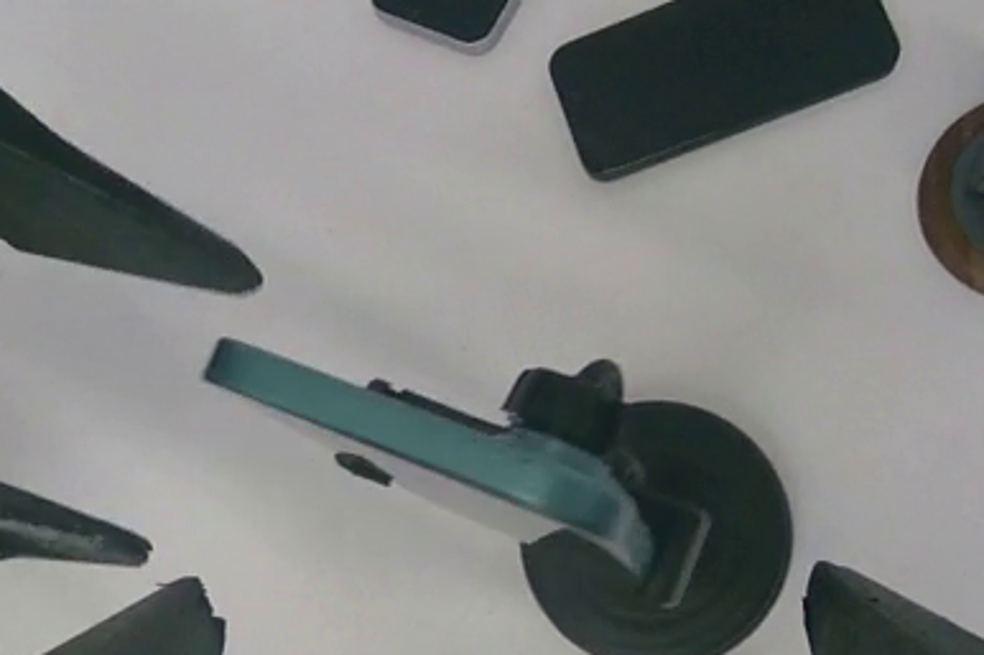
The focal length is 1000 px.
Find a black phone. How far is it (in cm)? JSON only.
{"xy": [791, 31], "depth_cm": 44.0}
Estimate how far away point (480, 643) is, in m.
0.430
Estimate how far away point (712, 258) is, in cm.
43.7
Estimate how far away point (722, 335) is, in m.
0.430
